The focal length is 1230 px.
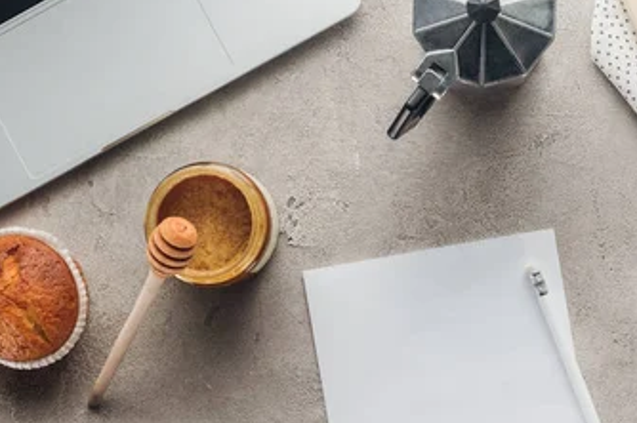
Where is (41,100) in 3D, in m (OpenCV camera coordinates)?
(-0.21, -0.08, 0.95)

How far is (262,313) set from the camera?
3.20 ft

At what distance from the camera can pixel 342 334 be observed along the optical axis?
96 centimetres

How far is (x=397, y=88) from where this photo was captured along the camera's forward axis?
971mm

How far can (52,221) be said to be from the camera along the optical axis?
99 centimetres

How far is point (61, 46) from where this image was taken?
37.3 inches

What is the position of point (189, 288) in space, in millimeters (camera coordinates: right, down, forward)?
(-101, 61, 981)

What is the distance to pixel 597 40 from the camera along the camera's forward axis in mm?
947

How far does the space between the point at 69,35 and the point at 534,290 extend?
40cm

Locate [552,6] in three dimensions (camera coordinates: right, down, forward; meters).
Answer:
(0.16, -0.14, 0.86)

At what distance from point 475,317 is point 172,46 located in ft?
1.02

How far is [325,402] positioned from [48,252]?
24 cm

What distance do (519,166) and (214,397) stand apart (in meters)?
0.30

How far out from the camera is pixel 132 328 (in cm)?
90

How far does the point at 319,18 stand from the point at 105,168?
205mm

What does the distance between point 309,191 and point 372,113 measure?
3.1 inches

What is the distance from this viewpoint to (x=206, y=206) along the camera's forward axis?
37.1 inches

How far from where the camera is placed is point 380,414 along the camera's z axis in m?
0.95
